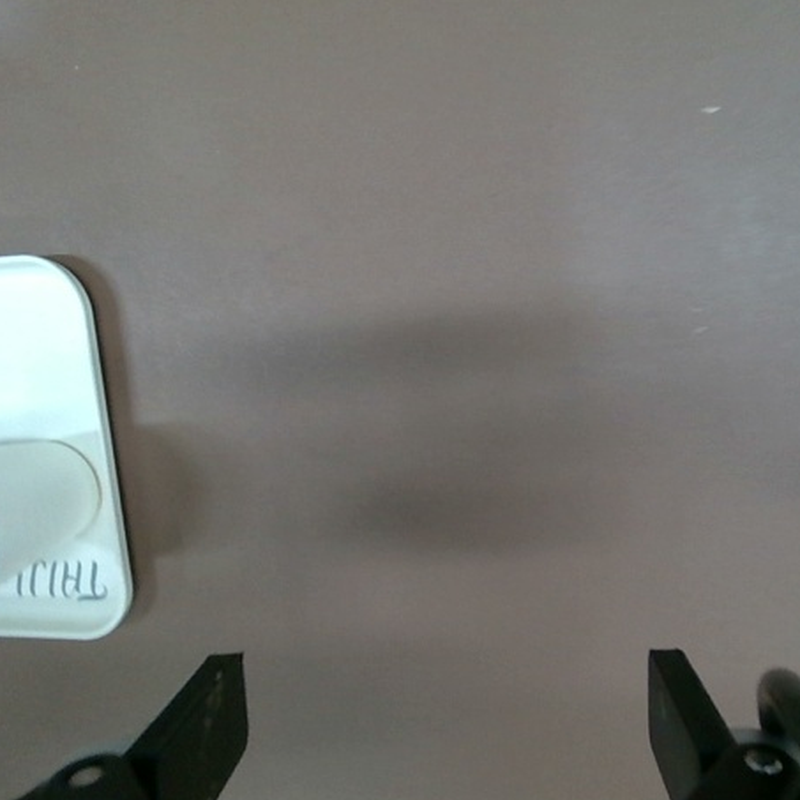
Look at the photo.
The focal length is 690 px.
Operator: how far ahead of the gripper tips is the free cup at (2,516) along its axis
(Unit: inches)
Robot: 6.2 inches ahead.
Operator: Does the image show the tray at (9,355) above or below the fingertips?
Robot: The tray at (9,355) appears above the fingertips in the image.
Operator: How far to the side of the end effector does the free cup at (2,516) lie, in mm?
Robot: 218 millimetres to the left, roughly.
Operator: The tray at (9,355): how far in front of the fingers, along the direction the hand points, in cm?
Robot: About 22.9 centimetres along the axis.
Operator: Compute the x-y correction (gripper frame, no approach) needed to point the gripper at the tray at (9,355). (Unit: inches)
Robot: You'd move 10.2 inches to the left and 2.6 inches up.
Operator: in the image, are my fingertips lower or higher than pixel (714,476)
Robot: In the image, the fingertips appear lower than pixel (714,476).
